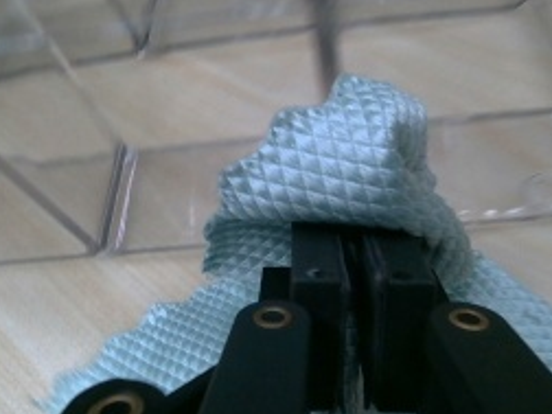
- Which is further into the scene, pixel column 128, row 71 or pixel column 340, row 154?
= pixel column 128, row 71
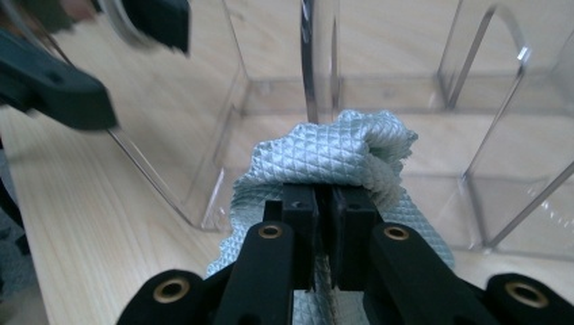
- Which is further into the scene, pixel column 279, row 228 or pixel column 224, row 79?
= pixel column 224, row 79
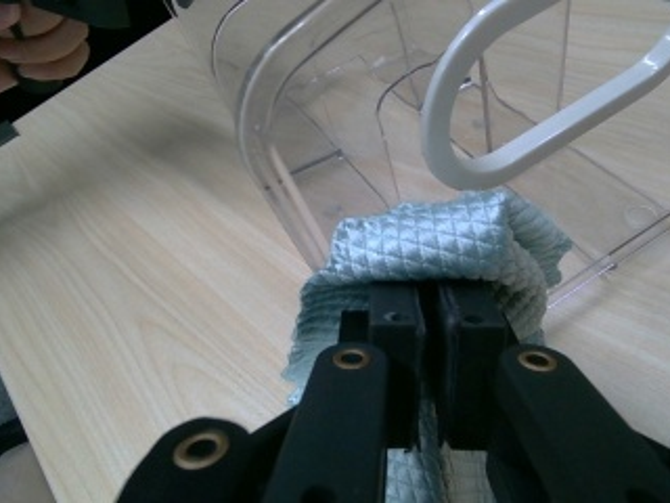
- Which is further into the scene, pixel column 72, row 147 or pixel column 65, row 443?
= pixel column 72, row 147
